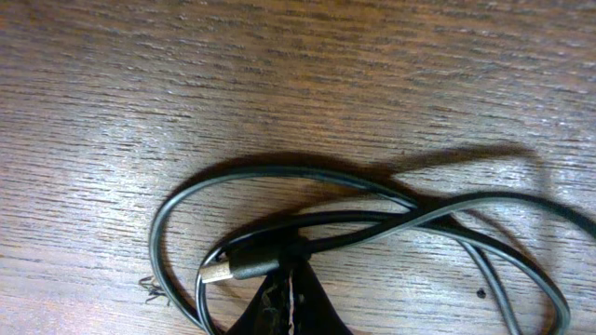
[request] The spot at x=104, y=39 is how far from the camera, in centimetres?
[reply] 6.3 cm
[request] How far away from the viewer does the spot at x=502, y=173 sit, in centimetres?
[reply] 7.1 cm
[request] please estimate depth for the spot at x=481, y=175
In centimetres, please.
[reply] 7.1 cm
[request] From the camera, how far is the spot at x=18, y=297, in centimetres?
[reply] 12.9 cm
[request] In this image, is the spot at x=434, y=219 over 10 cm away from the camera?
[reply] nope
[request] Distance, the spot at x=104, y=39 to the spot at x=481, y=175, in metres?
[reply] 0.090 m
